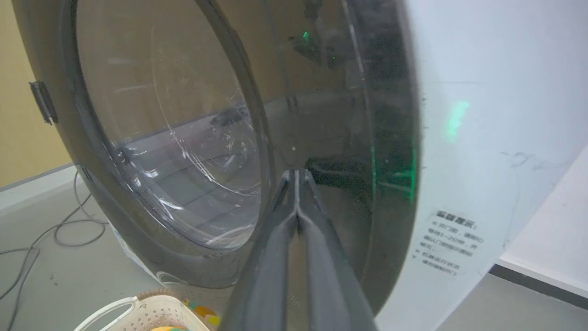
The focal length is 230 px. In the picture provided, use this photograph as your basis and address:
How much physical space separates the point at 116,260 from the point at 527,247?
1.126 meters

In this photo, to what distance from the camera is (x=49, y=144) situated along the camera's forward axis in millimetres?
792

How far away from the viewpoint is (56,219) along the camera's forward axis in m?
0.701

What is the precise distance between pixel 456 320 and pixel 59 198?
1314mm

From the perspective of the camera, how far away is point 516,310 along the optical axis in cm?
57.3

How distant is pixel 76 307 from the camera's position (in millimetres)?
490

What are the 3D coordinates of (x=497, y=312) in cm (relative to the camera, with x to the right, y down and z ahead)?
(54.8, 39.7, 56.7)

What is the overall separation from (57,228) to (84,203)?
0.115m

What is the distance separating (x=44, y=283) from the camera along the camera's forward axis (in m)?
0.526

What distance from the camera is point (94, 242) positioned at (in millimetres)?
645

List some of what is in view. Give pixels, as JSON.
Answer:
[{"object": "dark skirting strip", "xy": [542, 286]}]

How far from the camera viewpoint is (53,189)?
2.675 ft

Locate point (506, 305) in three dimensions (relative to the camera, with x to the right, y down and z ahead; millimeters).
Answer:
(591, 391, 583)

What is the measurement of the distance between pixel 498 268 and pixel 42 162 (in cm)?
158.0

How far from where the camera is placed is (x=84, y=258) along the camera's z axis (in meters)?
0.599
